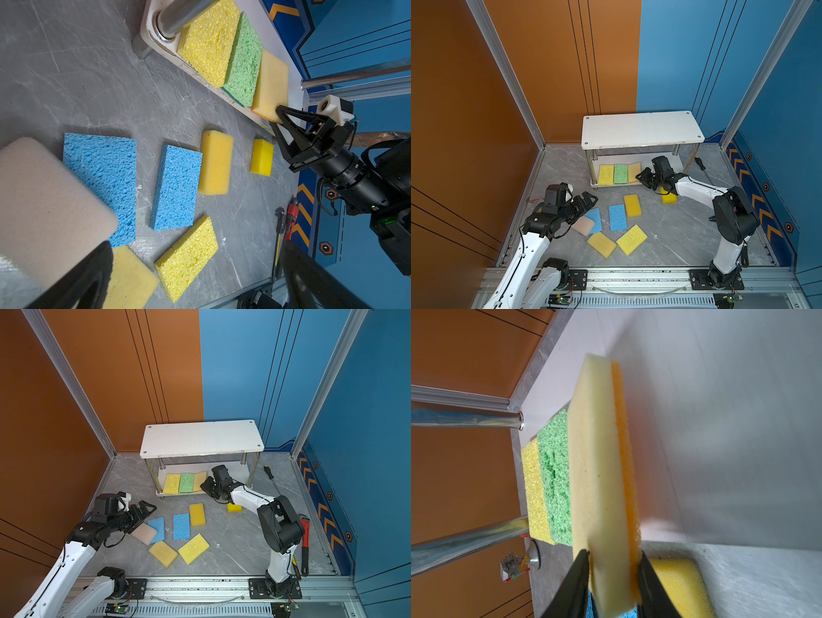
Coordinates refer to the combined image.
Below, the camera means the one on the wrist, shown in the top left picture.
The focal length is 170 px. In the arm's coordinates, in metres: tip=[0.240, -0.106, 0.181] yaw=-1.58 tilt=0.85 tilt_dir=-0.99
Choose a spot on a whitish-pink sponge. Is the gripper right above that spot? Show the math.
Whitish-pink sponge: at (24, 200)
Spot straight below the gripper: (108, 195)
Offset right in the picture ≈ -0.068 m
Offset up in the picture ≈ 0.012 m (measured in the arm's xy plane; from this camera angle, the point appears below the landing spot)
Picture right, in the arm's axes = (cos(yaw), sin(yaw)) = (cos(-1.58), sin(-1.58)) = (-0.009, -1.000)
Picture up, in the arm's axes = (-sin(yaw), cos(yaw)) = (1.000, -0.009)
Move = offset right · picture right + offset up · picture up = -0.068 · (-0.009, -1.000) + 0.012 · (1.000, -0.009) = (0.013, 0.068) m
Goal = tip + move = (0.240, -0.106) + (0.013, 0.068) = (0.253, -0.038) m
Length of the move = √(0.013² + 0.068²) = 0.069 m
Lined up (within 0.02 m)? 0.069 ≥ 0.02, so no
